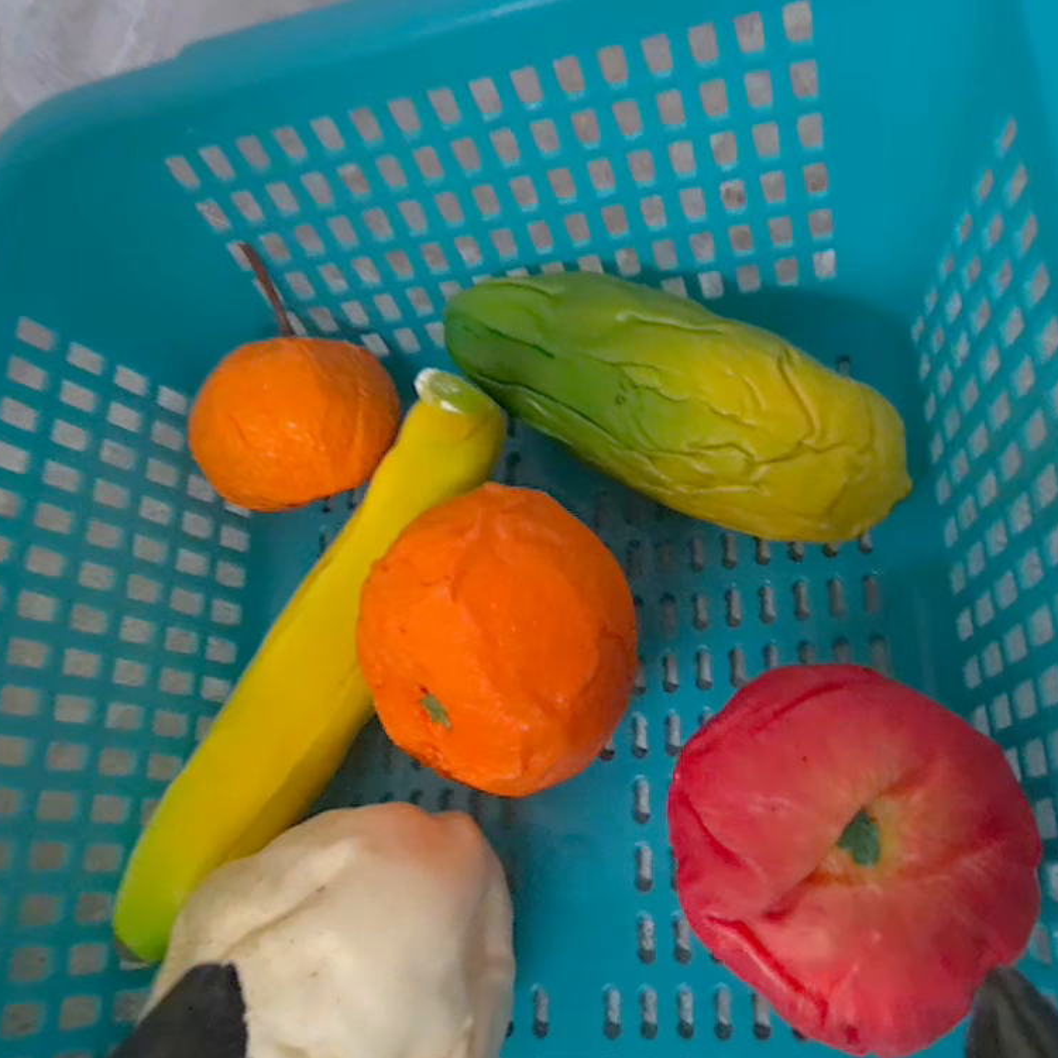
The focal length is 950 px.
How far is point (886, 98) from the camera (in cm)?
21.8
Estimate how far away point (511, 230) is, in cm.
26.1
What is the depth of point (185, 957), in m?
0.207
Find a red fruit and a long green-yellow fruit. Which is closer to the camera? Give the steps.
Red fruit: at (849, 820), depth: about 16.8 cm
Long green-yellow fruit: at (295, 714), depth: about 24.9 cm
Depths: 16.8 < 24.9
Closer: red fruit
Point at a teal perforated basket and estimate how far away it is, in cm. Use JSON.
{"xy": [793, 103], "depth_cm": 22.4}
